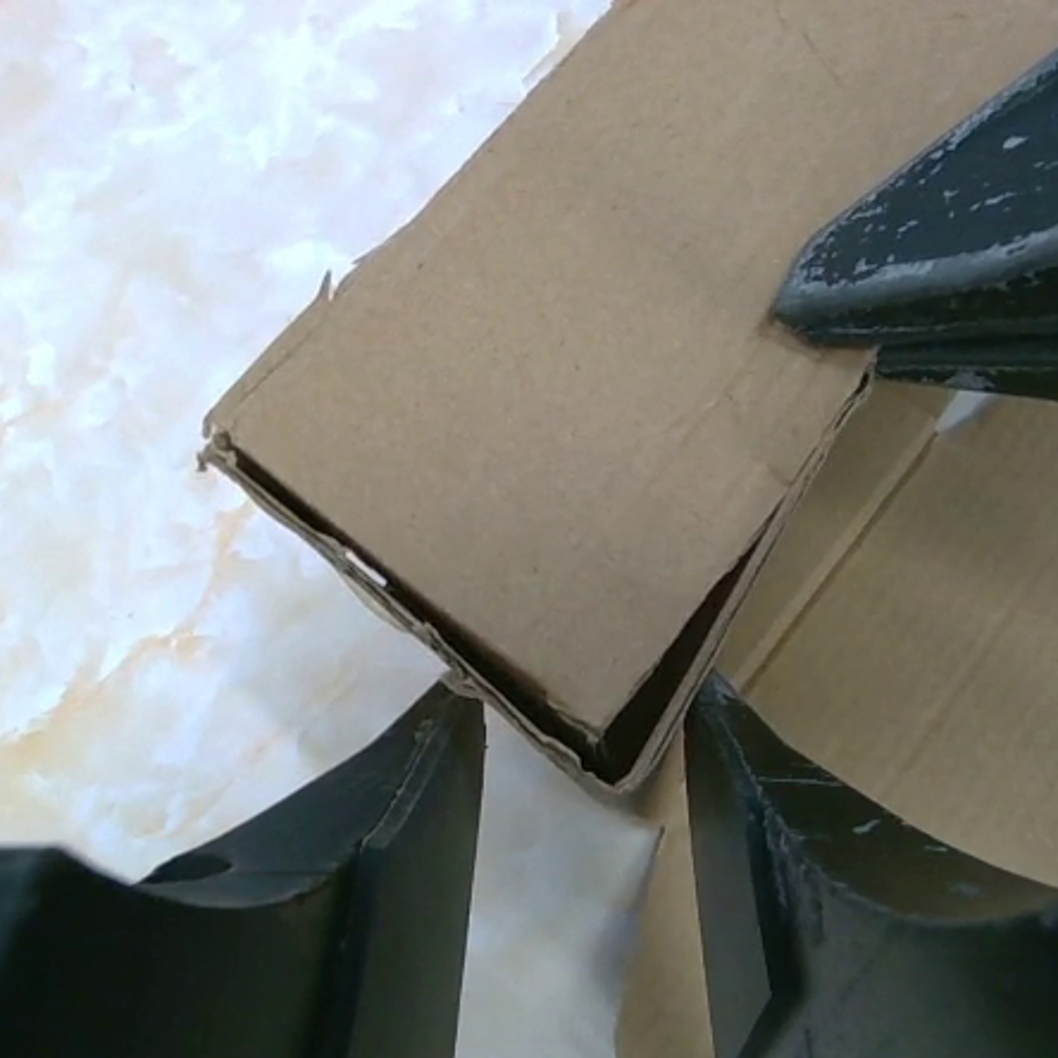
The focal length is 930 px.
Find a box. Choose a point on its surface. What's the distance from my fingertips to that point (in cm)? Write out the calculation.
Where the fingertips would meet: pixel (582, 693), depth ≈ 14.9 cm
Box: pixel (546, 430), depth ≈ 10.7 cm
Forward = object depth - fingertip depth = 10.7 - 14.9 = -4.2 cm
Right of the fingertips ≈ -0.4 cm
Down from the fingertips ≈ -3.5 cm
Total distance = √(forward² + right² + down²) = √((-4.2)² + (-0.4)² + (-3.5)²) = 5.5 cm
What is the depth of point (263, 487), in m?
0.11
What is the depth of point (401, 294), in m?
0.11
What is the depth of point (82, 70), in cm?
27.5
